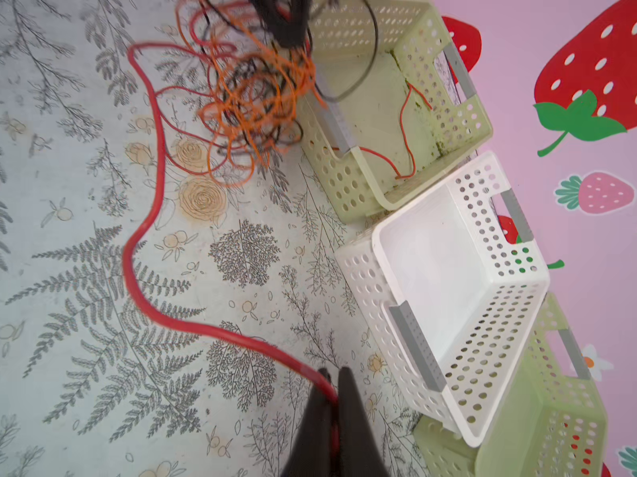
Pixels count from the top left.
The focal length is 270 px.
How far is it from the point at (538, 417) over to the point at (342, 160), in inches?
20.5 inches.
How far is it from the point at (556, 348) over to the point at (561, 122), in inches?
14.1 inches.
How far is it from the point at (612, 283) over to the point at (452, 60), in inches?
17.2 inches.
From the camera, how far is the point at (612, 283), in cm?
42.0 centimeters.
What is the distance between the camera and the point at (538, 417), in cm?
43.1 centimeters.
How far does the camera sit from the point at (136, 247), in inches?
8.5 inches.
